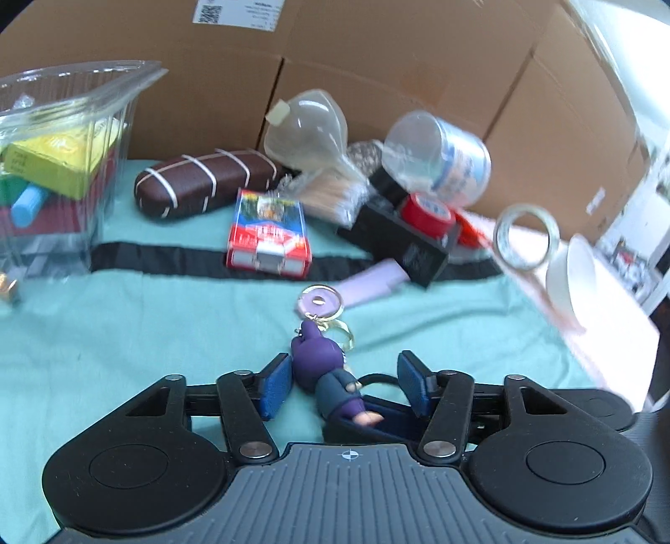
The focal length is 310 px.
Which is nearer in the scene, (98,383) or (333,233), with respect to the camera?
(98,383)

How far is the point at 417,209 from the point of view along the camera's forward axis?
0.838 feet

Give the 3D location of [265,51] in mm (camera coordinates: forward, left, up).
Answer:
(234, 78, 223)

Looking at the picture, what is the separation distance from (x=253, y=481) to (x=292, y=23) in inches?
13.14

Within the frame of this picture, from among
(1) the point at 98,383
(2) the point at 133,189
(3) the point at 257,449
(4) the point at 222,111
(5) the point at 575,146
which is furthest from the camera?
(5) the point at 575,146

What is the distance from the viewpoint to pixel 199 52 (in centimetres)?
20.8

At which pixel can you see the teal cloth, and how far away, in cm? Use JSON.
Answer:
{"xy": [126, 334], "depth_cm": 13.8}

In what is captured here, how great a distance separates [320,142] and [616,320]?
2.071 feet

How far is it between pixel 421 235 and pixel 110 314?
0.235 m

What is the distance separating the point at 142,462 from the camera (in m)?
0.048

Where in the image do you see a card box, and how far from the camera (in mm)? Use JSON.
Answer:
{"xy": [270, 234], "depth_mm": 225}

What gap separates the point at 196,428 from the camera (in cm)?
11.8

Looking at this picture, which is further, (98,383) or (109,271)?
(109,271)

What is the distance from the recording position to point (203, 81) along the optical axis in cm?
23.2

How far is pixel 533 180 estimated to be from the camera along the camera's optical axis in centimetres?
53.6

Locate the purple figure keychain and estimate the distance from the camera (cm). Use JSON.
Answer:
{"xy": [325, 372], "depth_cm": 14.2}

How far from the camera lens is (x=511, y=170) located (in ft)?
1.615

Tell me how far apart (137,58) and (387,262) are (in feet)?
1.005

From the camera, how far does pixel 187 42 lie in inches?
7.65

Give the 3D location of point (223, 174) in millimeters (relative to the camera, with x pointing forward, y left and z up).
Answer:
(239, 103, 91)
